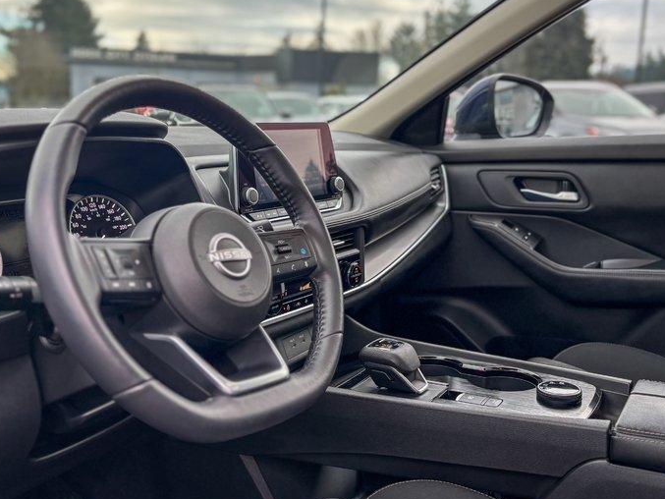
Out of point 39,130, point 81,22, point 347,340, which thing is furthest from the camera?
point 81,22

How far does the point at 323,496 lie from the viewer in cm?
197

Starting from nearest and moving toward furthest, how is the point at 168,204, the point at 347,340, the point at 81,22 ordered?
the point at 168,204 < the point at 347,340 < the point at 81,22

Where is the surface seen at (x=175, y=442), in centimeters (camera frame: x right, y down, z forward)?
(-39, 48, 201)

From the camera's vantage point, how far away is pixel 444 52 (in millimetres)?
2726

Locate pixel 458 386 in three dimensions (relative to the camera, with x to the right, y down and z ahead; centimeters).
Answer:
(30, 33, 194)

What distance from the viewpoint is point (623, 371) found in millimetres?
2244

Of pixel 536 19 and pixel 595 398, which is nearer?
pixel 595 398

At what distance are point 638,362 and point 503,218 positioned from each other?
761mm

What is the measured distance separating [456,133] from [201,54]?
2.84 metres

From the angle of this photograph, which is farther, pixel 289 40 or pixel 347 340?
pixel 289 40

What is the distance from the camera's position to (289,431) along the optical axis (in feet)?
6.16

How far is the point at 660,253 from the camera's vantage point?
8.91ft

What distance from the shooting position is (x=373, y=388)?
1.91 m

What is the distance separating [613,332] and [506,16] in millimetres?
1073

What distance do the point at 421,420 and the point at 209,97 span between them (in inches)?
33.4

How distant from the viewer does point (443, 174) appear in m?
2.94

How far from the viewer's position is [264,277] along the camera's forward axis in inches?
51.4

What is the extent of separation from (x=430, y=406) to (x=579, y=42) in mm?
8686

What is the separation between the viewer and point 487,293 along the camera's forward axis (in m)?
2.84

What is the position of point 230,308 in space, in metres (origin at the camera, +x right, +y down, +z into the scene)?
(-0.16, 0.09, 1.22)

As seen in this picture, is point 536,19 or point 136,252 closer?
point 136,252

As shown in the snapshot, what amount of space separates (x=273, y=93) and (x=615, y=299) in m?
2.48
